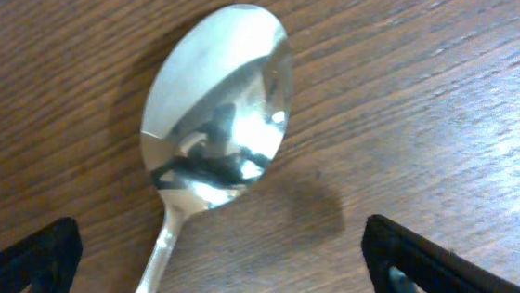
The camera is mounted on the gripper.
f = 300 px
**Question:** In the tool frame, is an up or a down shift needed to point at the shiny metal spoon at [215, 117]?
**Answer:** Up

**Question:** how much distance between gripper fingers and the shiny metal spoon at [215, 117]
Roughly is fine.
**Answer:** Roughly 0.04 m

